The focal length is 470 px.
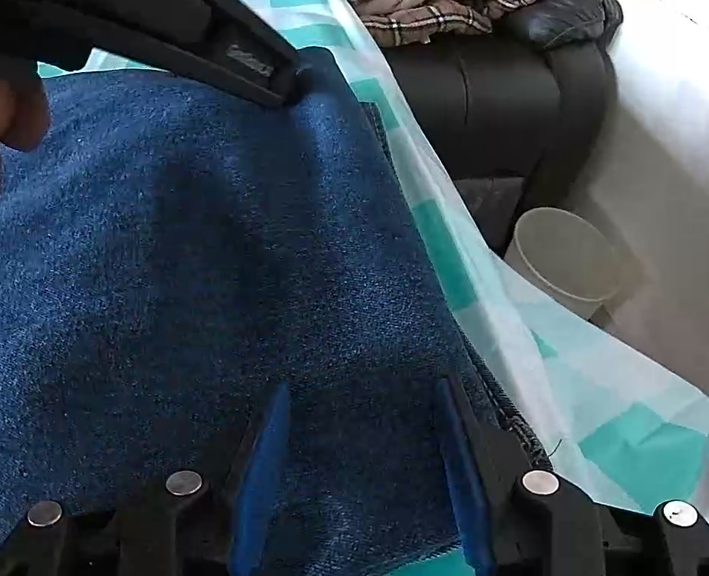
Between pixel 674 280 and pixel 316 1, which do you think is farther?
pixel 674 280

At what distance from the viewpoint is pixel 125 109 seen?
0.17 m

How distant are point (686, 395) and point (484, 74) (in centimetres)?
59.7

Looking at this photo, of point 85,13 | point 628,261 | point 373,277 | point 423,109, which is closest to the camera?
point 85,13

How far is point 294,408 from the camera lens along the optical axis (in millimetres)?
110

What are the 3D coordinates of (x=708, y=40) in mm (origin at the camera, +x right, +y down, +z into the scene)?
(566, -396, 522)

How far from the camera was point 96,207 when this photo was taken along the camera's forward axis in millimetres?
142

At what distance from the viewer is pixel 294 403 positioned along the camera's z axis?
11.1cm

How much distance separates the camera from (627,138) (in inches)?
29.97

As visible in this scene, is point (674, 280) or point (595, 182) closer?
point (674, 280)

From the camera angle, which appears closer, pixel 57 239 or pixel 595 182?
pixel 57 239

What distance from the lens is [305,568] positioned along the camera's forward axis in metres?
0.09

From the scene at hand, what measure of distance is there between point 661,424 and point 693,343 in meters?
0.68

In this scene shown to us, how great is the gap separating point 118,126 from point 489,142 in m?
0.66

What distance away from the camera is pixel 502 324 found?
0.565ft

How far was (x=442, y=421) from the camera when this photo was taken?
101 millimetres

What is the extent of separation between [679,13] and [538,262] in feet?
1.79

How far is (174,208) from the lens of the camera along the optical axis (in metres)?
0.14

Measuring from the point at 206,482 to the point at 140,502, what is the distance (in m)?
0.01

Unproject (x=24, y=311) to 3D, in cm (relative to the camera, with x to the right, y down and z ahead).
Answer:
(-10.1, 0.8, 11.9)

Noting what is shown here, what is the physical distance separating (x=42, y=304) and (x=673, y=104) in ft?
2.90

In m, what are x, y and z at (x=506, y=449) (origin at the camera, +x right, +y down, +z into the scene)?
(0.030, 0.032, 0.086)

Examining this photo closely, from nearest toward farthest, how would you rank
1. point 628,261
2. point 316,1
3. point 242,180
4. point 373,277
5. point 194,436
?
point 194,436, point 373,277, point 242,180, point 316,1, point 628,261
